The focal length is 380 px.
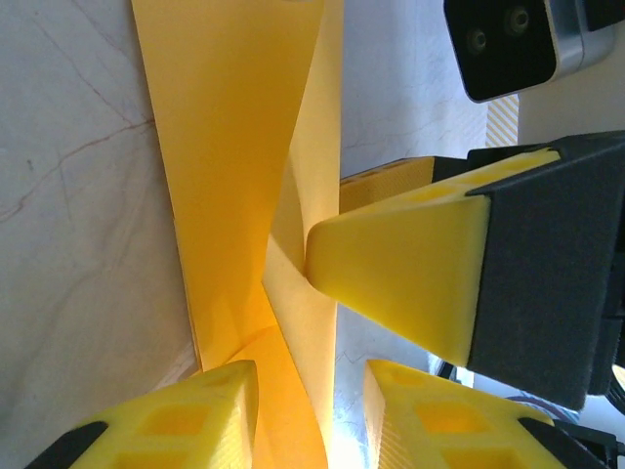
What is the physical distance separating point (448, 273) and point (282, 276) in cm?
4.2

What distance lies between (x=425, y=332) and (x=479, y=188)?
0.031 meters

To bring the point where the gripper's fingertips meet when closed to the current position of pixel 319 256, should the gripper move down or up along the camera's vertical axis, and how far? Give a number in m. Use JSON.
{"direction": "up", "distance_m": 0.030}

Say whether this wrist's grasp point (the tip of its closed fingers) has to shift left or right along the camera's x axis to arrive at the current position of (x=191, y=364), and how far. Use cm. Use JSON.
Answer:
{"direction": "left", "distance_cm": 3.2}

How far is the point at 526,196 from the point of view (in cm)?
7.2

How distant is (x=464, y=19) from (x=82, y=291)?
14.4 centimetres

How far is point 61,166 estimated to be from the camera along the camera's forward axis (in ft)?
0.232

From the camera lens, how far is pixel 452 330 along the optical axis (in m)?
0.074

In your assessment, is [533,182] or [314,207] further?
[314,207]

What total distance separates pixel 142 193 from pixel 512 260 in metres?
0.079

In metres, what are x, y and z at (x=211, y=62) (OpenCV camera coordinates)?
(-0.024, -0.044, 0.097)

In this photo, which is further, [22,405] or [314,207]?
[314,207]

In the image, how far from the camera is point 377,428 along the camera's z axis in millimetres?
80

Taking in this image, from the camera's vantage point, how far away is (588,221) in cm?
7.6

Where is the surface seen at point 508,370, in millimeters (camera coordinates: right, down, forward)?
(41, 28, 78)

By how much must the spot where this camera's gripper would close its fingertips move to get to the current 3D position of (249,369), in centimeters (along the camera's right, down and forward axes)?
(-1.3, -0.6, -0.9)

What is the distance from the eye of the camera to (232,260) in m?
0.112

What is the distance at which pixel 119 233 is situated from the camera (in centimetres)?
8.2

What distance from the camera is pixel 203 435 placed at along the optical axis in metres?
0.060

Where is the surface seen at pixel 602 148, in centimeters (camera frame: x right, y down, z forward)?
(6.1, -1.8, 7.9)

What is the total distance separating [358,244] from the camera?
0.083 meters

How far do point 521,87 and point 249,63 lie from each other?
0.089 m

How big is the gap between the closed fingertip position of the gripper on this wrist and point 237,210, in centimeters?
5.1

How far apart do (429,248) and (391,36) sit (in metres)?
0.157
